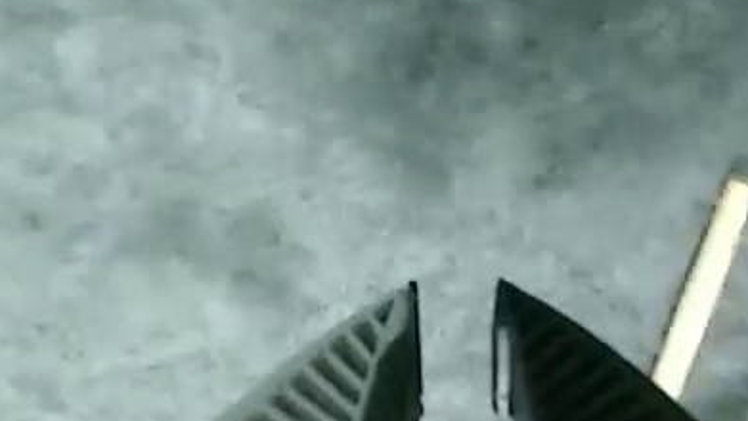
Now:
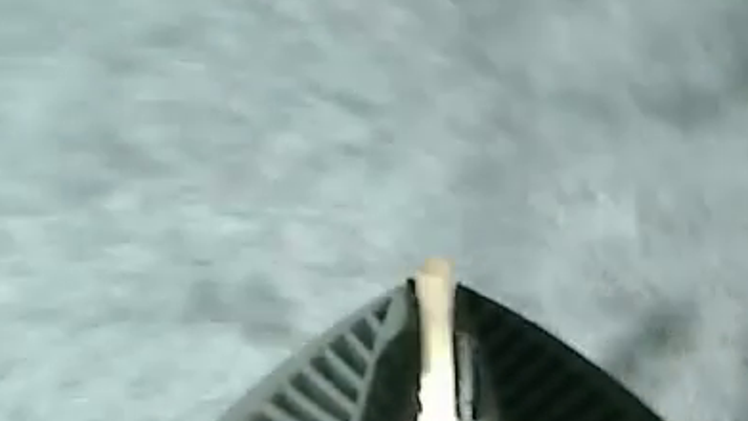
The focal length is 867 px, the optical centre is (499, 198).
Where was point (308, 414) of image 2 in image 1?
on the gripper
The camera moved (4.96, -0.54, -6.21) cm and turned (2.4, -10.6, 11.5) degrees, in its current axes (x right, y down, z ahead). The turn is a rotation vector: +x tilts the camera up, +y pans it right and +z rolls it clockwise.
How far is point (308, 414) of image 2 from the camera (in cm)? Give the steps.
Same point in image 1: it moves with the camera, so can't triangulate
Depth ≈ 9.7 cm
